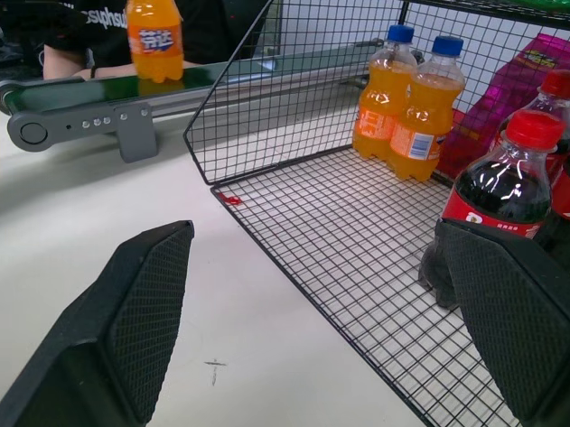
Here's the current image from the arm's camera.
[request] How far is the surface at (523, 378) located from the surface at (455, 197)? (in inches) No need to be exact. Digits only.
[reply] 8
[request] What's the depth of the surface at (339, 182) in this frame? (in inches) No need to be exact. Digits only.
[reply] 17
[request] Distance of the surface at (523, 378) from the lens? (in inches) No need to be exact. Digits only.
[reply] 3
